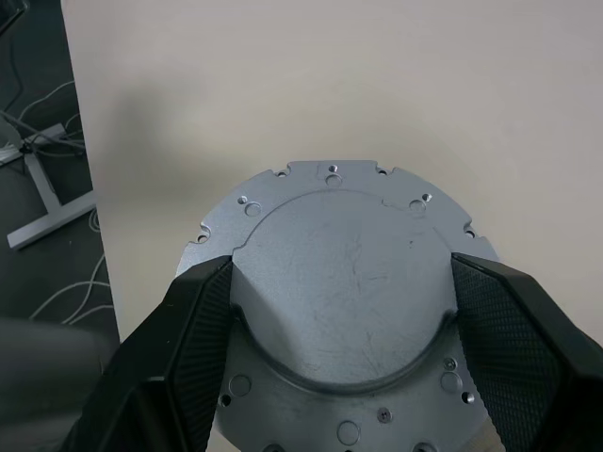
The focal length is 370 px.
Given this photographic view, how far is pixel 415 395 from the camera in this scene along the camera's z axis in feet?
0.269

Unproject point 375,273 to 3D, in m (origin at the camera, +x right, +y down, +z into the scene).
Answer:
(0.019, 0.011, 0.096)

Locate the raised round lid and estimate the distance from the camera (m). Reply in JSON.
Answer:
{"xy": [343, 292], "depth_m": 0.093}

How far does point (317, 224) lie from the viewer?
10.2 centimetres

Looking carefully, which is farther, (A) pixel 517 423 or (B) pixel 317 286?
(B) pixel 317 286

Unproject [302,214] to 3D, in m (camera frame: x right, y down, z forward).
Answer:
(0.001, -0.004, 0.104)

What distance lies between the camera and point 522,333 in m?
0.066

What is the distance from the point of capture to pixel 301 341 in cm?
8.7

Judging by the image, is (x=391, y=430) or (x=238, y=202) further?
(x=238, y=202)

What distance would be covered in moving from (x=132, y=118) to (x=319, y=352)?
0.226m

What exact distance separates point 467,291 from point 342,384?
0.119 feet

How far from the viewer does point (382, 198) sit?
10.7cm

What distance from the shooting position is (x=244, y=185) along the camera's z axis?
114mm

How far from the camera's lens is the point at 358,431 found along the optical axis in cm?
7.8

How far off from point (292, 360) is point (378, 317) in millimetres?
23

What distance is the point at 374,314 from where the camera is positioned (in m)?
0.091

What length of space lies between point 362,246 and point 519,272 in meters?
0.037
